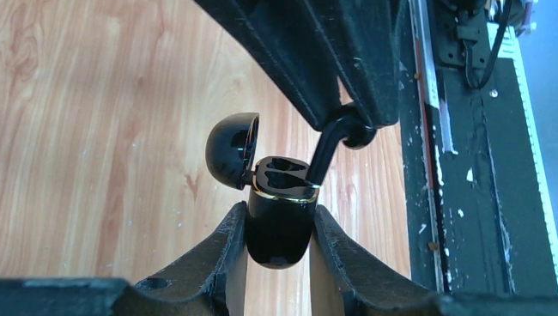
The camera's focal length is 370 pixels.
* **point x=442, y=173 distance from lens:** 14.9 inches
* **point x=423, y=201 depth value:** 15.1 inches
* **viewer distance to point x=556, y=35:** 18.5 inches
* **estimated depth of point x=267, y=109:** 14.4 inches
* **point x=273, y=313 camera range:** 12.0 inches
* **point x=106, y=185 camera range:** 12.4 inches
* **camera-to-point x=391, y=234 distance:** 13.6 inches
